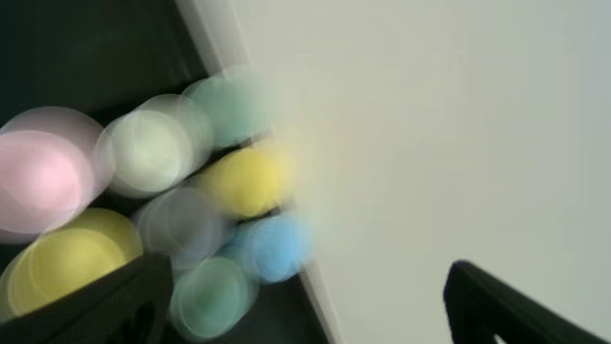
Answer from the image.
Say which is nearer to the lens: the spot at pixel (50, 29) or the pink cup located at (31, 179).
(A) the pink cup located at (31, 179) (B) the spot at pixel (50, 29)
A
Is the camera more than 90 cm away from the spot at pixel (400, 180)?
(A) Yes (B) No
B
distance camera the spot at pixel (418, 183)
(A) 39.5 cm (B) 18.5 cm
A
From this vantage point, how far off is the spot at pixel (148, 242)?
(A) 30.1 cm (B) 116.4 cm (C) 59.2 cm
A
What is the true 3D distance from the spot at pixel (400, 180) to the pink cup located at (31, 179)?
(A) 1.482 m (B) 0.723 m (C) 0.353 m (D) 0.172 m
C
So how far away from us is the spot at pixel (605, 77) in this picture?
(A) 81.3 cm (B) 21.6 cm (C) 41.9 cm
C
